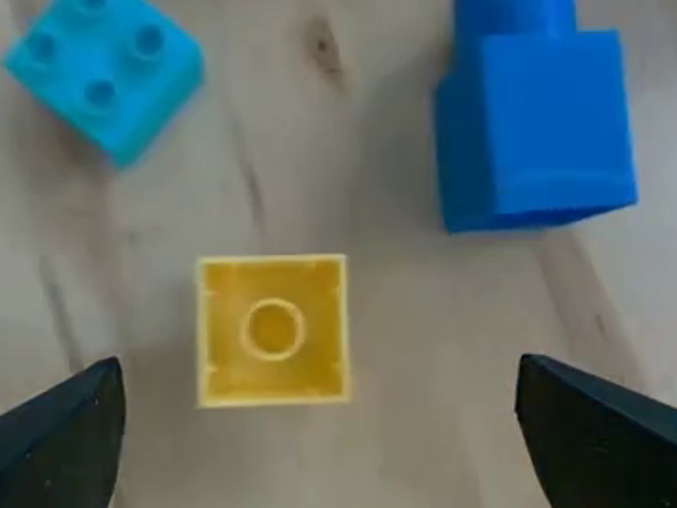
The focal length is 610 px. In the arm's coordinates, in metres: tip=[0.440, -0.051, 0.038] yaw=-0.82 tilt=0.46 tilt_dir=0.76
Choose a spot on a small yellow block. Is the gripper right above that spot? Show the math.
Small yellow block: at (274, 332)
Spot straight below the gripper: (326, 383)
Gap right in the image ~ -0.010 m
Gap up in the image ~ 0.011 m
Image right, in the arm's axes = (cos(yaw), sin(yaw)) = (cos(-0.82), sin(-0.82)) = (0.682, -0.731)
Image up, in the arm's axes = (-sin(yaw), cos(yaw)) = (0.731, 0.682)
Move = gap right * image right + gap up * image up = -0.010 * (0.682, -0.731) + 0.011 * (0.731, 0.682) = (0.001, 0.015) m
New position = tip + move = (0.440, -0.051) + (0.001, 0.015) = (0.441, -0.036) m
Distance to move = sqrt(0.001**2 + 0.015**2) = 0.015 m
Lined up (within 0.02 m)? 0.015 < 0.02, so yes
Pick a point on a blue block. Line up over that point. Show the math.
Blue block: at (537, 113)
Spot straight below the gripper: (326, 383)
Gap right in the image ~ 0.044 m
Gap up in the image ~ 0.057 m
Image right, in the arm's axes = (cos(yaw), sin(yaw)) = (cos(-0.82), sin(-0.82)) = (0.682, -0.731)
Image up, in the arm's axes = (-sin(yaw), cos(yaw)) = (0.731, 0.682)
Move = gap right * image right + gap up * image up = 0.044 * (0.682, -0.731) + 0.057 * (0.731, 0.682) = (0.072, 0.007) m
New position = tip + move = (0.440, -0.051) + (0.072, 0.007) = (0.512, -0.044) m
Distance to move = sqrt(0.072**2 + 0.007**2) = 0.072 m
Lined up already (within 0.02 m)? 0.072 >= 0.02, so no
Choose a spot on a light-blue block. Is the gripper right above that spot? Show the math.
Light-blue block: at (105, 57)
Spot straight below the gripper: (326, 383)
Gap right in the image ~ -0.049 m
Gap up in the image ~ 0.073 m
Image right, in the arm's axes = (cos(yaw), sin(yaw)) = (cos(-0.82), sin(-0.82)) = (0.682, -0.731)
Image up, in the arm's axes = (-sin(yaw), cos(yaw)) = (0.731, 0.682)
Move = gap right * image right + gap up * image up = -0.049 * (0.682, -0.731) + 0.073 * (0.731, 0.682) = (0.020, 0.086) m
New position = tip + move = (0.440, -0.051) + (0.020, 0.086) = (0.460, 0.035) m
Distance to move = sqrt(0.020**2 + 0.086**2) = 0.088 m
Lined up (within 0.02 m)? 0.088 >= 0.02, so no
